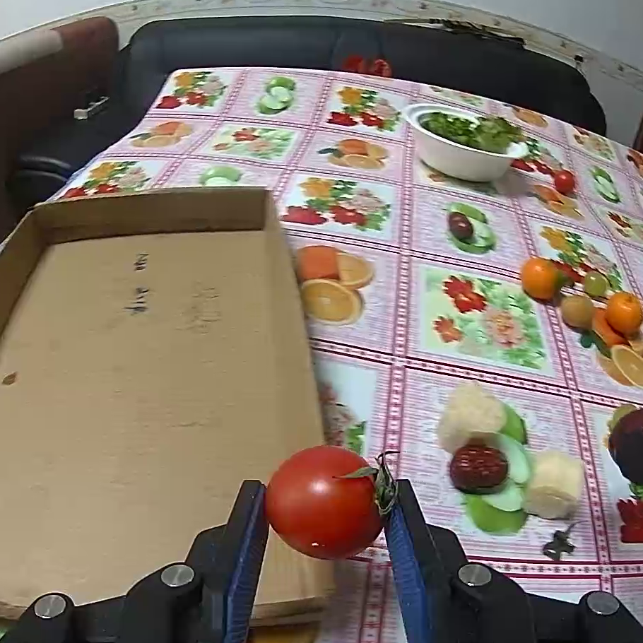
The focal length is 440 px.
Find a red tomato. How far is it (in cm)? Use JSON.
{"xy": [324, 514], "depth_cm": 10.1}
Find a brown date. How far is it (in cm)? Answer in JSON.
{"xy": [478, 470], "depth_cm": 20.0}
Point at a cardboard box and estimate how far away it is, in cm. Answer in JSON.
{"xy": [124, 371], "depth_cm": 23.0}
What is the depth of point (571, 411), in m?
0.249
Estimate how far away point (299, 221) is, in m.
0.357
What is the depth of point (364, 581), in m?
0.177
